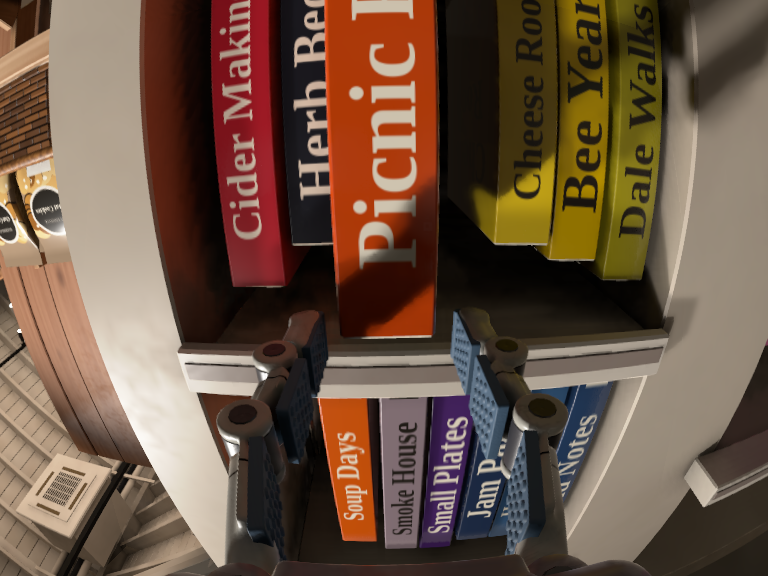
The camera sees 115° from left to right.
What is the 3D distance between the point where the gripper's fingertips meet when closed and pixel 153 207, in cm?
15.2

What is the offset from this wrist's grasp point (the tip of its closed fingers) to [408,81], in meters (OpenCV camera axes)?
(0.005, -0.090, -0.030)

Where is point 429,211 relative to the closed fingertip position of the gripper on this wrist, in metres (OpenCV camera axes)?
(0.013, -0.051, -0.013)

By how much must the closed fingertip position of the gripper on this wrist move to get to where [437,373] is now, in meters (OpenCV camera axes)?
(0.027, 0.021, 0.065)

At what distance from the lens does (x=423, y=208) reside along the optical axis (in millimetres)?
124

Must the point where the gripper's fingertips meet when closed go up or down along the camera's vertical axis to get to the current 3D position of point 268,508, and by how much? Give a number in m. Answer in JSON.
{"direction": "down", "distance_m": 0.021}

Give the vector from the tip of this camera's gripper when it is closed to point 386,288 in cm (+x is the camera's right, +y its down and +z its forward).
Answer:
(-0.1, -2.5, -0.3)

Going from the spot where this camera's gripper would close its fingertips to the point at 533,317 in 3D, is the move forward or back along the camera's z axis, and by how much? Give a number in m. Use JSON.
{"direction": "forward", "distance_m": 0.114}

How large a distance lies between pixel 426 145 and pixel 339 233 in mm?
41

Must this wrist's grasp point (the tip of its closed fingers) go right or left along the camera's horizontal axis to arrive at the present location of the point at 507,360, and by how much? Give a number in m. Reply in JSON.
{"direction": "right", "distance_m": 0.036}

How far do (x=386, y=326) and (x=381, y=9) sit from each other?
4.35 inches

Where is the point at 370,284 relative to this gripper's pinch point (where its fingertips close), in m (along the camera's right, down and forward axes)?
(-0.007, -0.026, -0.003)

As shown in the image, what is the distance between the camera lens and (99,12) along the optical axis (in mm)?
132

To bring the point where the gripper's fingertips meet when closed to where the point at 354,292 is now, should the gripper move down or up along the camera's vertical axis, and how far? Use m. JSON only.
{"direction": "up", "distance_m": 0.024}

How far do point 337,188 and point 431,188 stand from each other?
0.101 feet

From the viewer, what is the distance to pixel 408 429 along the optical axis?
0.27 m

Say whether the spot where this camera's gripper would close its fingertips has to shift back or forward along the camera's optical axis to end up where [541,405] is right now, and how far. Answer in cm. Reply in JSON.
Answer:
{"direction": "back", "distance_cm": 4.7}

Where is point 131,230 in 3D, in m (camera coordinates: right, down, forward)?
(-0.144, -0.033, 0.183)

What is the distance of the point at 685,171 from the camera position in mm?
175

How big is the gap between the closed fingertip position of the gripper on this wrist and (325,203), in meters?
0.11
